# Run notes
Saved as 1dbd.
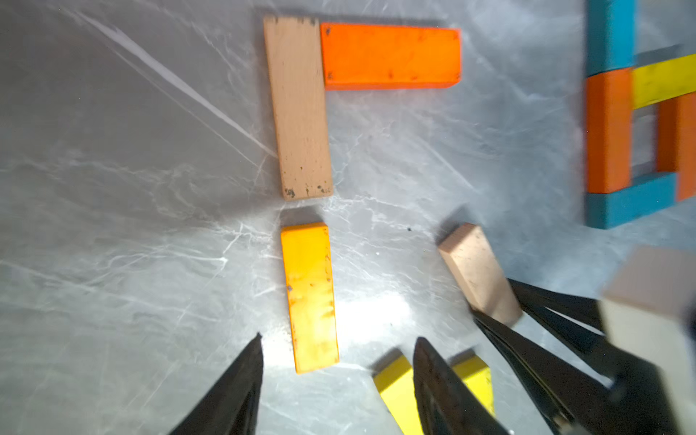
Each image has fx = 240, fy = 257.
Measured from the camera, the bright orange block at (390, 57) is 14.2 centimeters away.
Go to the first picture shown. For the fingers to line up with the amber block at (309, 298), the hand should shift 1.9 centimeters left.
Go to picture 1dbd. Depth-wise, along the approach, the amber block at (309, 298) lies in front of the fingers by 4.8 centimeters.
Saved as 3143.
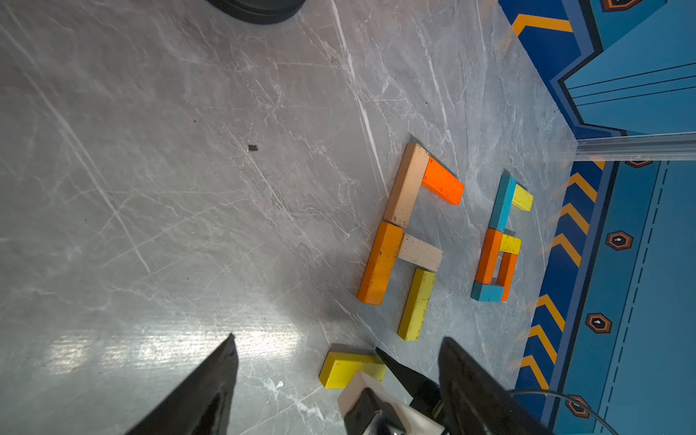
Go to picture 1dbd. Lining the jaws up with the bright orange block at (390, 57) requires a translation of 2.9 centimeters right and 10.0 centimeters up.
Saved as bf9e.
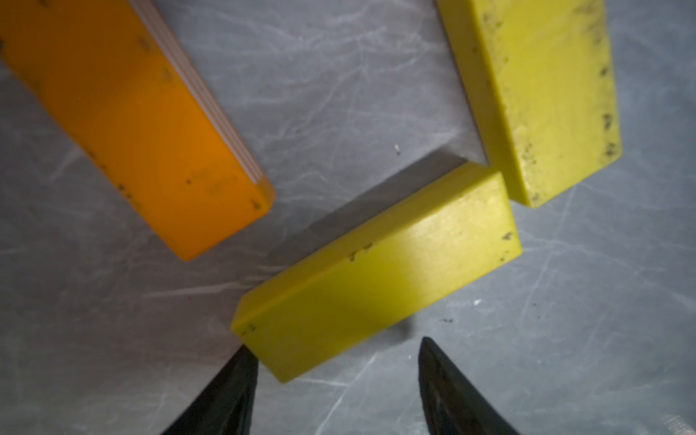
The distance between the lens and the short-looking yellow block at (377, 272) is 7.2 centimeters.
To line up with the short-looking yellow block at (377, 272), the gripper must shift right.
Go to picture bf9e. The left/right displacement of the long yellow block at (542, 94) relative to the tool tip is 5.1 centimeters right.
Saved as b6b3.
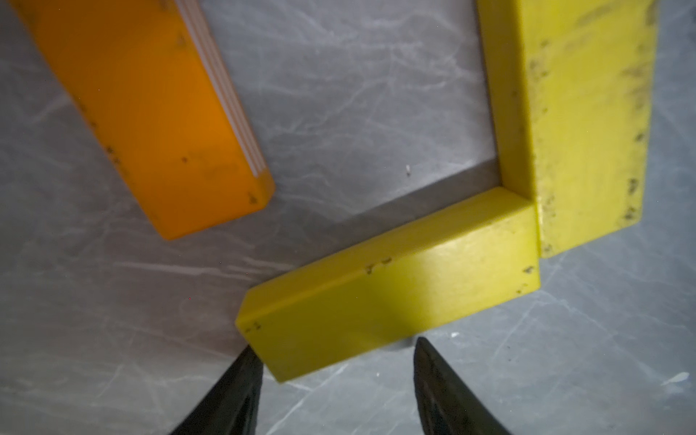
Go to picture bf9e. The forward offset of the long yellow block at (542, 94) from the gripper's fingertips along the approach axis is 0.5 centimeters.
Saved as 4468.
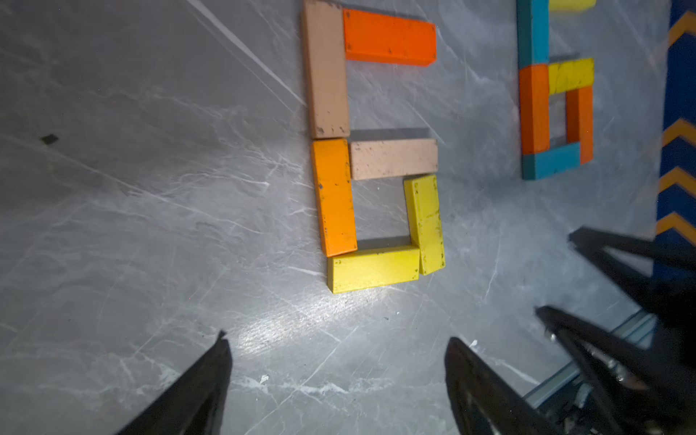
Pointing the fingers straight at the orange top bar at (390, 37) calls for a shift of 4.1 centimeters right and 11.9 centimeters up.
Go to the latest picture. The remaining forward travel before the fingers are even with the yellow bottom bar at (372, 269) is 11.0 centimeters.
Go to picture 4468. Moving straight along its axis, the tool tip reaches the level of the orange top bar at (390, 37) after 17.6 centimeters.
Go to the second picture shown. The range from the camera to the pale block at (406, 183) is 27.6 centimeters.
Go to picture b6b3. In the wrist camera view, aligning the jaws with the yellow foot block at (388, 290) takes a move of 1.4 centimeters right and 3.7 centimeters up.
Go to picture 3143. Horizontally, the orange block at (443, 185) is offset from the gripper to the right.
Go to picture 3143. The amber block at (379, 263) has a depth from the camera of 26.9 centimeters.
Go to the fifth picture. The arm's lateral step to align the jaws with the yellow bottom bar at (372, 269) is 2.9 centimeters right.
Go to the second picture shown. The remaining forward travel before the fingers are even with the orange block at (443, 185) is 23.4 centimeters.
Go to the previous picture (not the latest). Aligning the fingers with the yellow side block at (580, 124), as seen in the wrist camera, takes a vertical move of 8.0 centimeters up.
